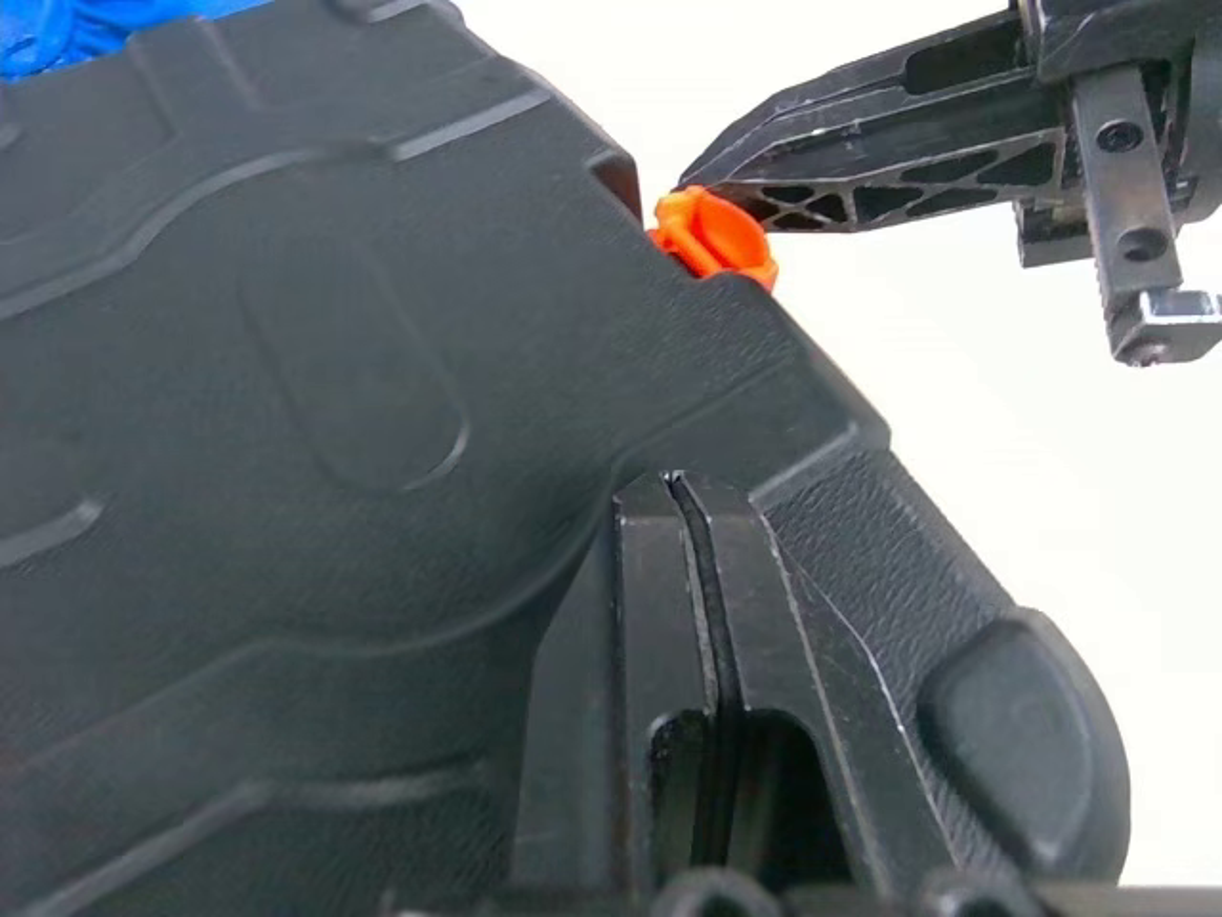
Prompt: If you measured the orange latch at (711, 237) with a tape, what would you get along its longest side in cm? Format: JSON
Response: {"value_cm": 3}

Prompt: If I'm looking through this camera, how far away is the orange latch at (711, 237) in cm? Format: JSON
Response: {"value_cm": 14}

